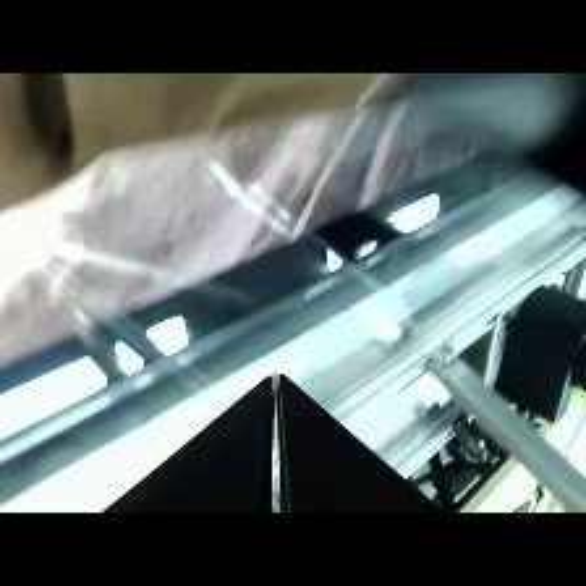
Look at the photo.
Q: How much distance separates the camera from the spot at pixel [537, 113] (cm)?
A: 56.5 centimeters
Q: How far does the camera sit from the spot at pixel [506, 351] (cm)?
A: 67.1 centimeters
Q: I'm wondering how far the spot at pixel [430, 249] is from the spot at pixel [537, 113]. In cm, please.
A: 17.0 centimeters
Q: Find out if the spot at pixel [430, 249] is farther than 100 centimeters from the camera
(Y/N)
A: N
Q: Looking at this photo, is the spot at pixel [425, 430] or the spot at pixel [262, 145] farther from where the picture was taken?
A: The spot at pixel [425, 430]
